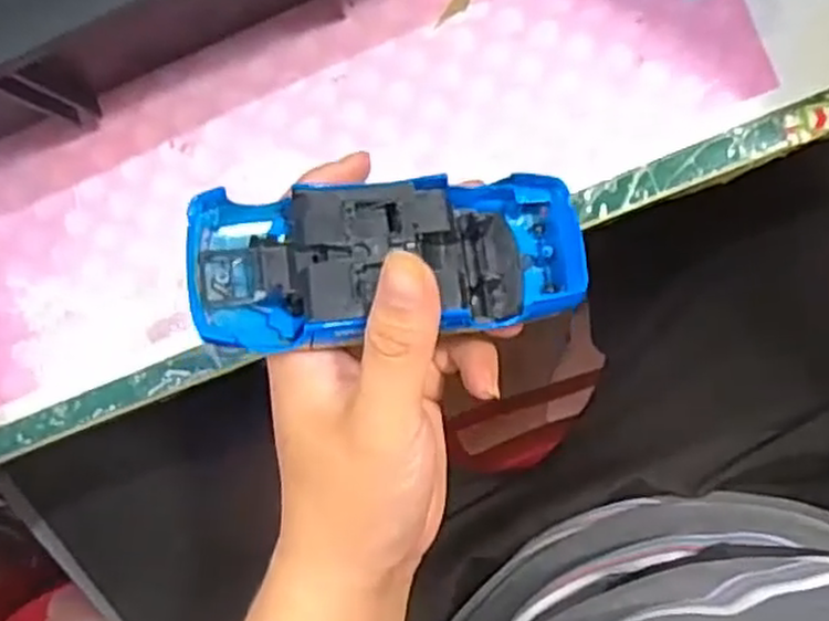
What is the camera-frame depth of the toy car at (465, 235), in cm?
28.0
